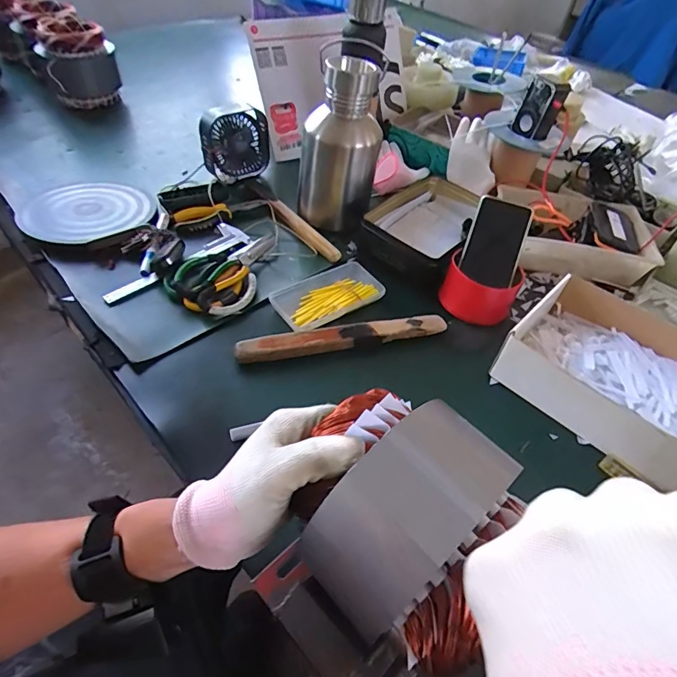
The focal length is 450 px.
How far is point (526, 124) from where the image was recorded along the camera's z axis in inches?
30.89

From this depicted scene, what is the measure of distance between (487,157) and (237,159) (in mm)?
470

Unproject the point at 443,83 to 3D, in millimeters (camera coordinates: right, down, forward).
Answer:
(235, -572, 998)

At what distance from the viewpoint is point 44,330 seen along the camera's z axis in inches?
59.93

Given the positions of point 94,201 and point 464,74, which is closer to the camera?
point 94,201

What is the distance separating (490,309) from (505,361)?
11.2cm

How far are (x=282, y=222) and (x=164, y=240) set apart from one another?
184mm

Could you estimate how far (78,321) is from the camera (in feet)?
1.888

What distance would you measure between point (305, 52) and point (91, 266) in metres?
0.590

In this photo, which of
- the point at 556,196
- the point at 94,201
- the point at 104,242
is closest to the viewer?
the point at 104,242

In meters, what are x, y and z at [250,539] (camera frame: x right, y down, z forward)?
(-0.058, 0.131, 0.291)

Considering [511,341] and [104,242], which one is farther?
[104,242]

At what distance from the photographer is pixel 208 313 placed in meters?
0.586

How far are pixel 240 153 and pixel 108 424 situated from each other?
1.023m

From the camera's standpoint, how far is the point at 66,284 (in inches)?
24.04

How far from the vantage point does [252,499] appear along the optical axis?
0.270 meters

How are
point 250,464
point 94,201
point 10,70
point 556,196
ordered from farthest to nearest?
point 10,70
point 556,196
point 94,201
point 250,464

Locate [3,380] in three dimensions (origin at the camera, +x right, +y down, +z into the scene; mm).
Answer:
(-1075, 135, 1430)

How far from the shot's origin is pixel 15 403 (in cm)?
139.7

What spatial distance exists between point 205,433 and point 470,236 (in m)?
0.458

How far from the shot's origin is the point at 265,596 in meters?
0.359

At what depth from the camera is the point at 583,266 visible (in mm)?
728

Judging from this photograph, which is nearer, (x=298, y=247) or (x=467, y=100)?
(x=298, y=247)
